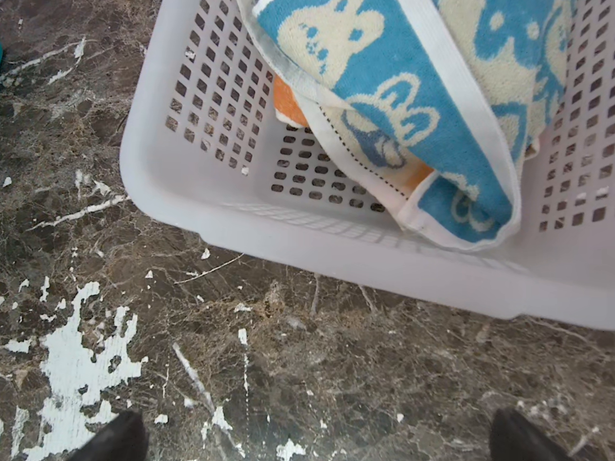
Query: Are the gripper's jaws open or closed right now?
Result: Open.
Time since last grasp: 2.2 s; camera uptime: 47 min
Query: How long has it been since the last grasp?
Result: It has been 2.2 s since the last grasp.
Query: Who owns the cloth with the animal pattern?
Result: The photo can't tell me that.
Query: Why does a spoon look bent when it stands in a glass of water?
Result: Light changes direction as it passes between water and air, which is called refraction.
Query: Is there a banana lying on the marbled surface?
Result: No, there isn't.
Query: What's the depth to the surface at [552, 434]?
Result: 0.213 m
Query: How far do you reckon the white basket at [415, 287] is from the blue rabbit towel at [387, 72]?
Result: 0.120 m
